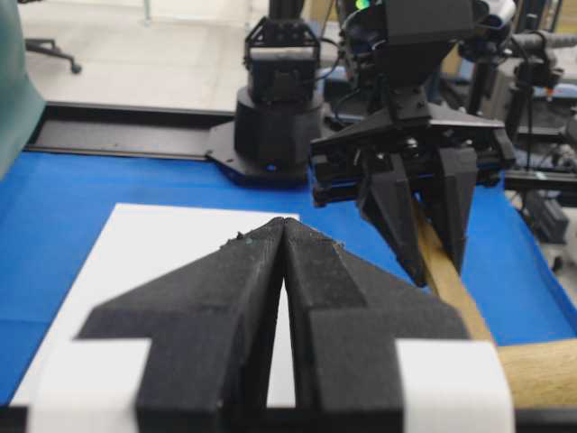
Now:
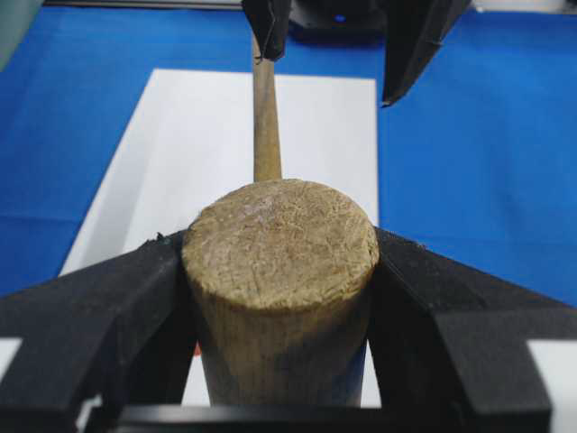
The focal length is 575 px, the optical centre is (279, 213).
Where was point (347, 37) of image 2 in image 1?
[278, 182]
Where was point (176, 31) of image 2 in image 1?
[136, 174]
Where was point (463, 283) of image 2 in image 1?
on the gripper
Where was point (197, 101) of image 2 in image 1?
[152, 229]
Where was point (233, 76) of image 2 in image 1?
[187, 210]
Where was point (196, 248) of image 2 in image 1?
moved
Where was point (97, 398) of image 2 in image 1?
on the gripper
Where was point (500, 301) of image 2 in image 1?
on the gripper
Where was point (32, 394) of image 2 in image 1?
on the gripper
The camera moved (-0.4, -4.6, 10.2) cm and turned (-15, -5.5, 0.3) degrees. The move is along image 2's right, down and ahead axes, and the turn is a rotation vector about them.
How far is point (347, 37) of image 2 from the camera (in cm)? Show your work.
Same point in image 1: (278, 182)
Lens distortion: small
Corrected for the turn = (278, 182) rotated by (15, 5.5, -0.3) degrees = (334, 24)
Shift in x = 334 - 347 = -13 px
Pixels from centre = 334 - 279 = 55 px
Depth = (focal length * move right - pixels from centre * move ahead) / shift = (575 * (-0.4) - 55 * 10.2) / (-13) = (-230 - 561) / (-13) = -791 / (-13) = 60.8 cm
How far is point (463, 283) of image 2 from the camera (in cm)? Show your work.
Same point in image 1: it moves with the camera, so can't triangulate
Estimated depth: about 10.7 cm
